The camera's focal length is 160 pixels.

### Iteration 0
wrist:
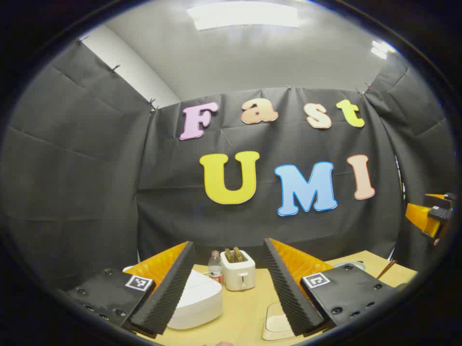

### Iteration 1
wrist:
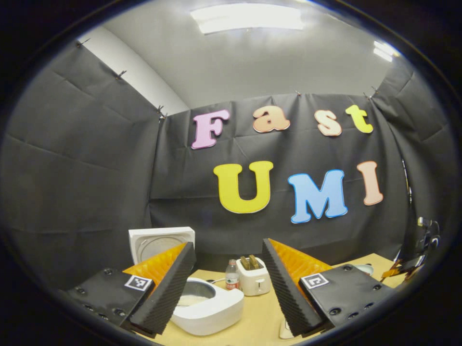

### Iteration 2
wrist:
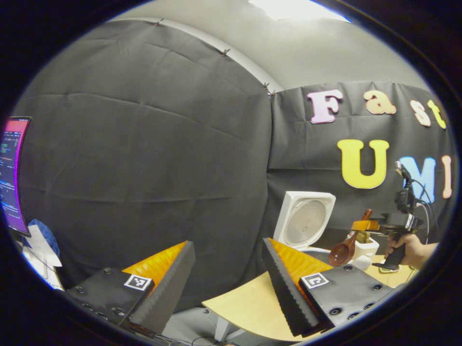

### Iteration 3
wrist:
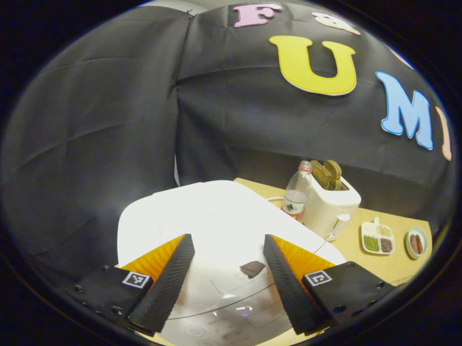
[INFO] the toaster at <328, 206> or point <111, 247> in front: the toaster at <328, 206>
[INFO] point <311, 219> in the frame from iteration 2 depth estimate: 522mm
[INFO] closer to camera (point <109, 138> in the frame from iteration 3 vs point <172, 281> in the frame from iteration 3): point <172, 281> in the frame from iteration 3
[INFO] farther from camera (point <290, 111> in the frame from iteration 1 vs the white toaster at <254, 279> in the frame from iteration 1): point <290, 111> in the frame from iteration 1
